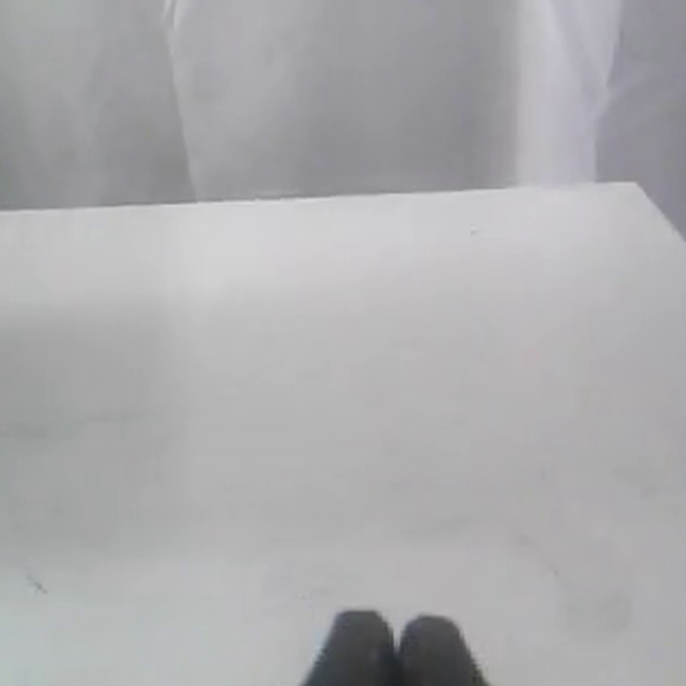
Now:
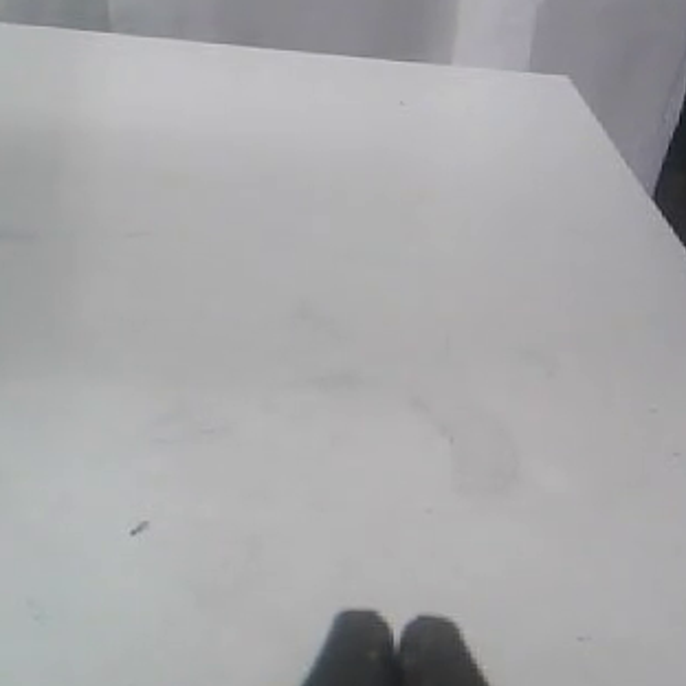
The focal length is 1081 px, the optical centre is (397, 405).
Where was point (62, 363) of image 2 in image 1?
[171, 539]
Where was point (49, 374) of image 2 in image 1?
[160, 552]
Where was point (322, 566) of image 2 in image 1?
out of view
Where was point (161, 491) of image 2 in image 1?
[274, 661]
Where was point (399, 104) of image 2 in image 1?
[471, 233]
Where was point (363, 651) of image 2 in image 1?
on the gripper
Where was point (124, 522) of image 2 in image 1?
out of view
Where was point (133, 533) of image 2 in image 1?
out of view
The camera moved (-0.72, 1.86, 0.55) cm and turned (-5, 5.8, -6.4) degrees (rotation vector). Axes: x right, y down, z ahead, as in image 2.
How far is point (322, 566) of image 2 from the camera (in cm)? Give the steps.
Same point in image 1: out of view, so can't triangulate
Depth ≈ 34.1 cm
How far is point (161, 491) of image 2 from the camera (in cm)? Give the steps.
Same point in image 1: (274, 661)
Lens distortion: small
With the camera's turn undone = (274, 661) rotated by (5, -5.8, 6.4) degrees = (142, 546)
Shift in y = 546 - 491 = 55 px
Pixels from centre = 546 - 405 = 141 px
Depth = (focal length · move down - pixels from centre · move ahead) / shift = (1081 · 1.86 - 141 · 0.55) / 55 = (2010.66 - 77.55) / 55 = 1933.11 / 55 = 35.1 cm
